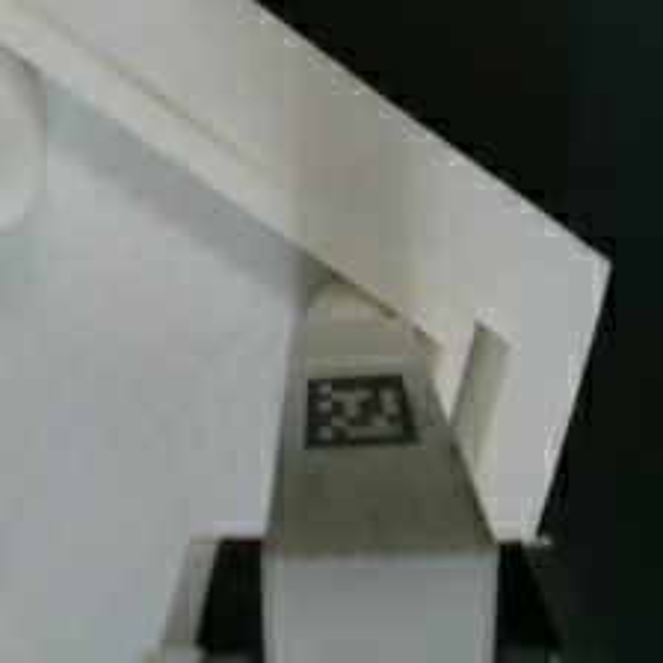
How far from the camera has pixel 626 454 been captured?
0.150 meters

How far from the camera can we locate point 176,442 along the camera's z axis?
0.147 m

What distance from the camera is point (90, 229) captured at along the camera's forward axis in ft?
0.453

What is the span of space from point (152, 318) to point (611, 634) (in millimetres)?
161

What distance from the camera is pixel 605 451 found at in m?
0.150

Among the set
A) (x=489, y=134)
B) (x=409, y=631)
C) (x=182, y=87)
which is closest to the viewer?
(x=409, y=631)

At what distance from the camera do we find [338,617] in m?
0.061

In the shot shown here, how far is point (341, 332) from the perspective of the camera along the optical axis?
10.6cm

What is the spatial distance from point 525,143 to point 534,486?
55 millimetres

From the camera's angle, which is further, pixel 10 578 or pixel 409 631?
pixel 10 578

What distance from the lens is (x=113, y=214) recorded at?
0.451 ft

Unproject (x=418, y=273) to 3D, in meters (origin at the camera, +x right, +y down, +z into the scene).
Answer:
(0.021, -0.007, 0.117)

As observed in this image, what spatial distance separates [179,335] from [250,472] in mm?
32

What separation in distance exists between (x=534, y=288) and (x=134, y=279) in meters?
0.112

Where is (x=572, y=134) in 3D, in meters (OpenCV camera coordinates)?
(0.069, -0.031, 0.136)

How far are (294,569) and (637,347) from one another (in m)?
0.131

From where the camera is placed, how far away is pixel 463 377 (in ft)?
0.412

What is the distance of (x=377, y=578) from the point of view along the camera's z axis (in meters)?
0.061

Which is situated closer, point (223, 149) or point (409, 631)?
point (409, 631)

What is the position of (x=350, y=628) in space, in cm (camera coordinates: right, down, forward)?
(0.2, 2.2, 6.2)

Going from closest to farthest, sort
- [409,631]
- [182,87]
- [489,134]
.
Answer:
[409,631] < [182,87] < [489,134]

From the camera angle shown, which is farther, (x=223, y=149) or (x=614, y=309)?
(x=614, y=309)

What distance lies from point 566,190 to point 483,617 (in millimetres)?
101
